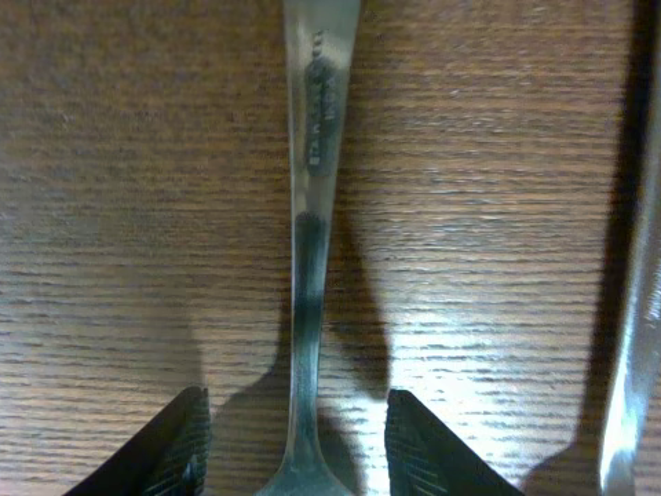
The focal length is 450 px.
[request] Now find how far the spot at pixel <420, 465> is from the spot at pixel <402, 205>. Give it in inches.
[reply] Looks like 1.8 in.
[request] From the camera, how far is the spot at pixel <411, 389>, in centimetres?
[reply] 10.4 cm.
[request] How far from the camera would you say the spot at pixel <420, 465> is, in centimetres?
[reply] Roughly 7.1 cm from the viewpoint.
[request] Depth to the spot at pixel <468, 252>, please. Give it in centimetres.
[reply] It's about 9.6 cm away.
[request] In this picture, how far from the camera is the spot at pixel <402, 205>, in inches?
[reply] Close to 3.6 in.
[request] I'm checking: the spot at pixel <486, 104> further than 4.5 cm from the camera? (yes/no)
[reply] yes
